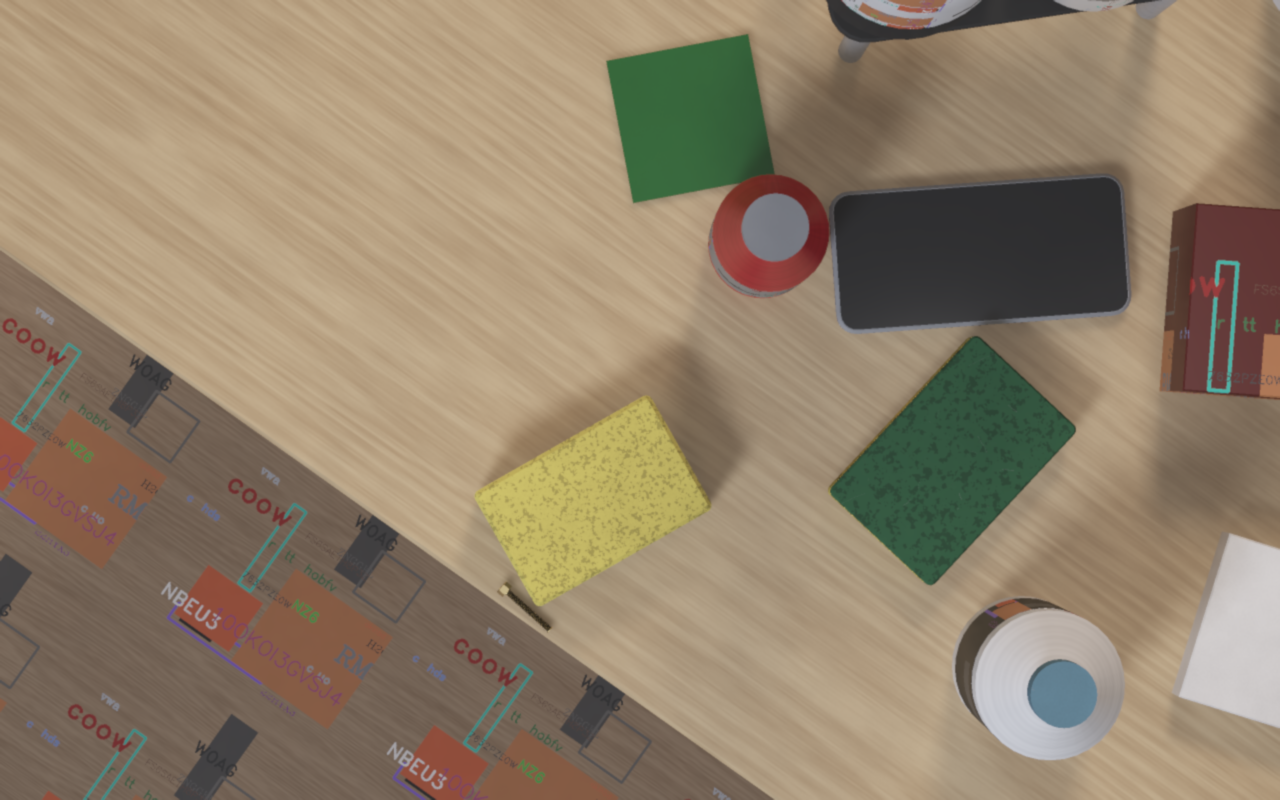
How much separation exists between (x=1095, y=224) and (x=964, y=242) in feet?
0.21

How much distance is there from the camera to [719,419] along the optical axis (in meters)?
1.49

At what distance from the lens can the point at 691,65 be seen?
1.49 m

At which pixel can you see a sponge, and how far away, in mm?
(952,460), 1468 mm

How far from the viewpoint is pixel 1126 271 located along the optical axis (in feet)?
4.87

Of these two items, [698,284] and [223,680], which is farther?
[223,680]

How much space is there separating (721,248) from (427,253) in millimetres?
180

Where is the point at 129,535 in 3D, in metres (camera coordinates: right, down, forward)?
(-0.379, 0.101, 2.219)

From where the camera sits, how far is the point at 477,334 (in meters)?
1.49

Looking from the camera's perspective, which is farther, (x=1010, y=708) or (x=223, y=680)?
(x=223, y=680)

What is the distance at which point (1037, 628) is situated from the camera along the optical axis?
138.0cm

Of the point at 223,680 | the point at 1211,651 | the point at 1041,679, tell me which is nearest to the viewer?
the point at 1041,679

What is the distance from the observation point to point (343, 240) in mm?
1493

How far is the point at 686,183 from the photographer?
4.888 feet

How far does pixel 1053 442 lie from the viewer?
146.8cm

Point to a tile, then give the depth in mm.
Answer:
(690,118), 1490 mm

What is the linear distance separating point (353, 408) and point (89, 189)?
171 millimetres

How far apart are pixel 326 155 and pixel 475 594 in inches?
30.48

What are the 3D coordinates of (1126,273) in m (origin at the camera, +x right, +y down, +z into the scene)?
(0.242, -0.063, 1.484)
